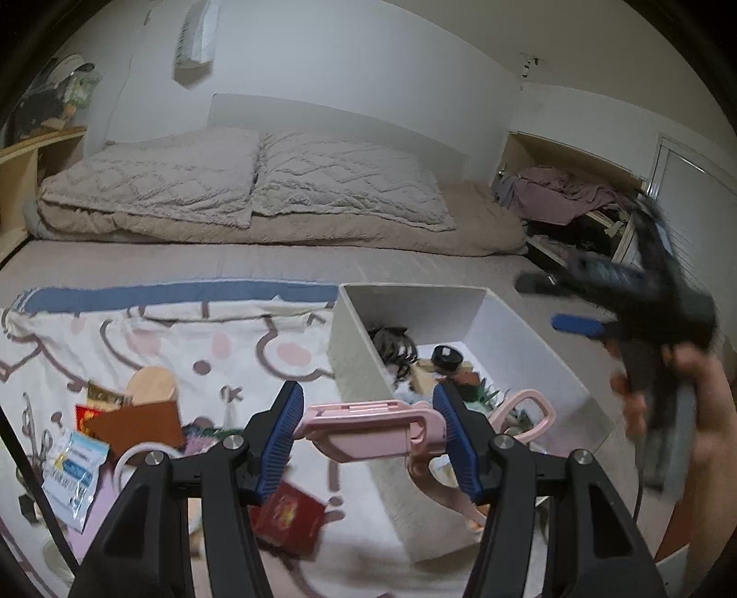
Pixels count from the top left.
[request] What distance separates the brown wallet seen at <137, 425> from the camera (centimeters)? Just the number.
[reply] 17.4
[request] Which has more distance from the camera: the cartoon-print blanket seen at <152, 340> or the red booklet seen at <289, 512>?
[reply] cartoon-print blanket
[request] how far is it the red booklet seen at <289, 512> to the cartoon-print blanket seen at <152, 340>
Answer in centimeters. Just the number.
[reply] 28.7
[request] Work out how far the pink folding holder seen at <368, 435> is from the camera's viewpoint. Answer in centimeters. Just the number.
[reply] 10.0
